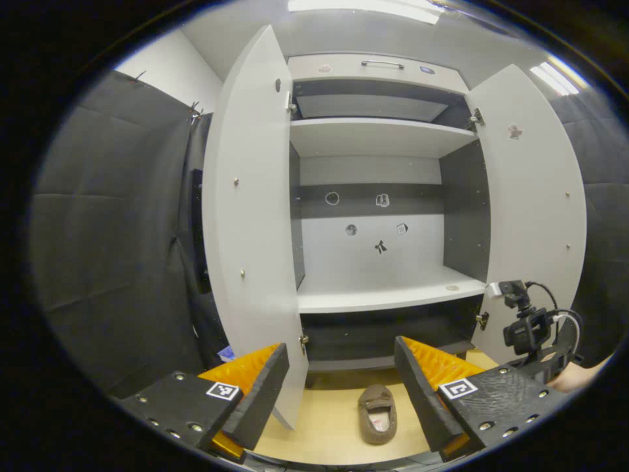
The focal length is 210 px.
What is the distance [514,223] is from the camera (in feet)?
0.951

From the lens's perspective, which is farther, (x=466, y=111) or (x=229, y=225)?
(x=466, y=111)

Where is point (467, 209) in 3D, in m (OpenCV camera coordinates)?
(0.435, -0.090, 0.480)

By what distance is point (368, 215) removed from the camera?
2.108 ft

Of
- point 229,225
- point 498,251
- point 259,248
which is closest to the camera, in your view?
point 229,225

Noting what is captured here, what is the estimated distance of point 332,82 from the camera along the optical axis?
449mm

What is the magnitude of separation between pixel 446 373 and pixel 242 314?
17.5cm

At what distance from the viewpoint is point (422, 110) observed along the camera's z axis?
1.819 feet

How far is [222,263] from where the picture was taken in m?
0.157

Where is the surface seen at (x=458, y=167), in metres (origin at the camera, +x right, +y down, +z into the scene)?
(0.440, -0.247, 0.502)

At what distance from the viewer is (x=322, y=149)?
586 millimetres

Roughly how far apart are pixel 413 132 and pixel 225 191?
0.505m

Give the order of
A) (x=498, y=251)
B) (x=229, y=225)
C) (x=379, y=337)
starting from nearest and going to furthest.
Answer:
(x=229, y=225) → (x=498, y=251) → (x=379, y=337)

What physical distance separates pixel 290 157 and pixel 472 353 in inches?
34.13

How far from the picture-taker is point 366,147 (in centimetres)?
57.1

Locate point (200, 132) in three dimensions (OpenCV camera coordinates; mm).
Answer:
(-643, -638, 895)

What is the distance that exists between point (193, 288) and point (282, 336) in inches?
31.82

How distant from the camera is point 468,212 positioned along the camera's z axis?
0.473m

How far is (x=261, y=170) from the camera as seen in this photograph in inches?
10.12

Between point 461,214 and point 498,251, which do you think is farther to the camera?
point 461,214

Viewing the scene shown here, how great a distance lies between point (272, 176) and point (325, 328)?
532 mm

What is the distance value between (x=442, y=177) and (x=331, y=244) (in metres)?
0.475

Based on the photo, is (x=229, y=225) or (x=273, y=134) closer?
(x=229, y=225)
